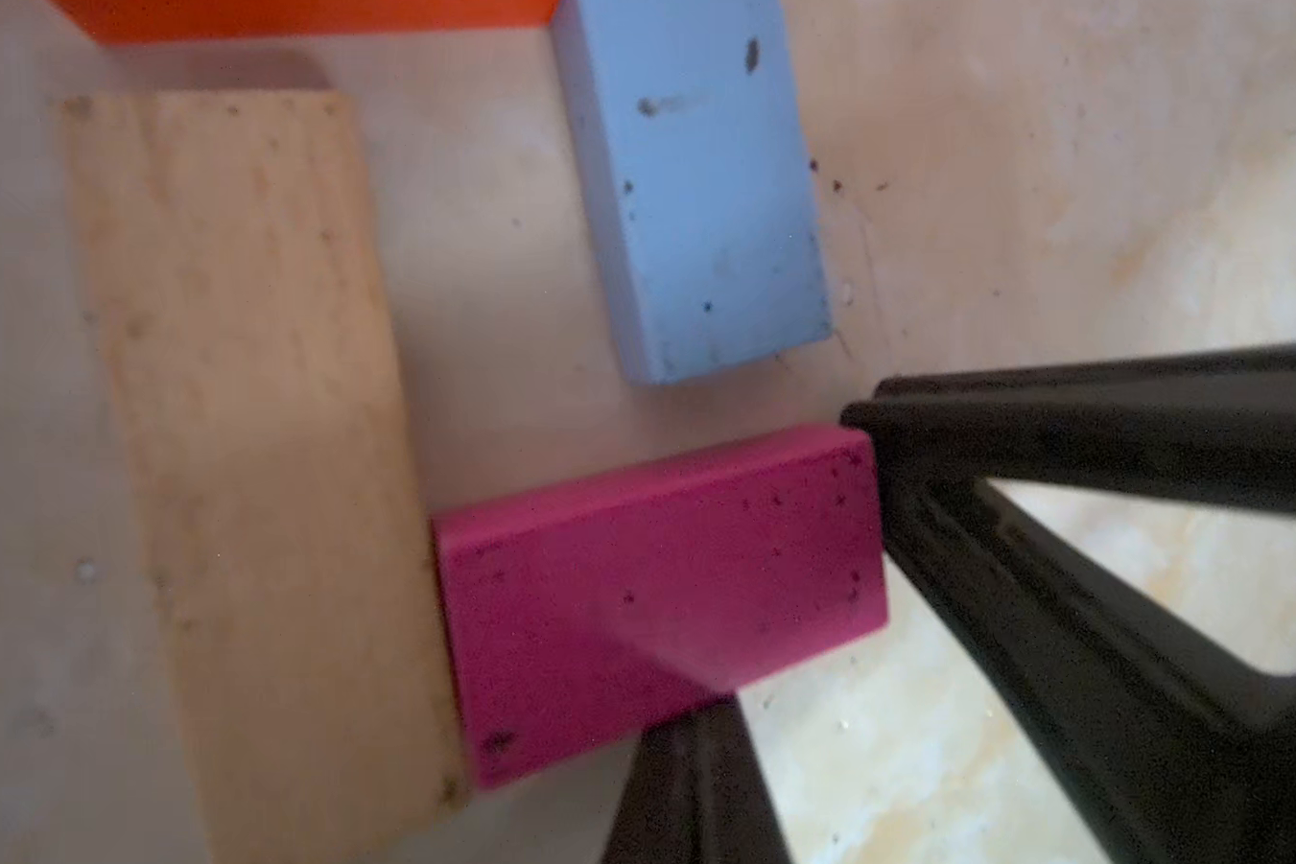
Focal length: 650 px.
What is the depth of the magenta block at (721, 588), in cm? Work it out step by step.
Physical span: about 6.0 cm
Endpoints: (451, 654), (883, 550)
Apparent span = sqrt((883 - 451)^2 + (654 - 550)^2) = 444 px
Depth = focal length * physical span / apparent span = 650 * 6.0 / 444 = 8.8 cm
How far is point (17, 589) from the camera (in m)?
0.07
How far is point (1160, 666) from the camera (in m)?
0.07
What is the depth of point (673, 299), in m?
0.08
